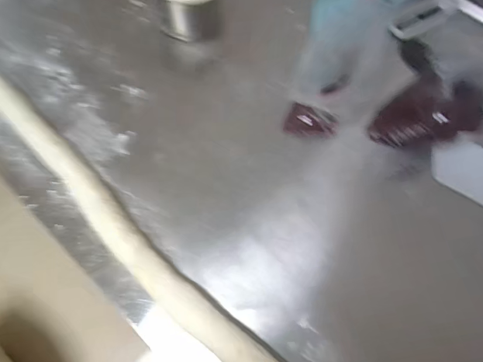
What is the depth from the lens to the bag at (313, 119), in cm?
69.8
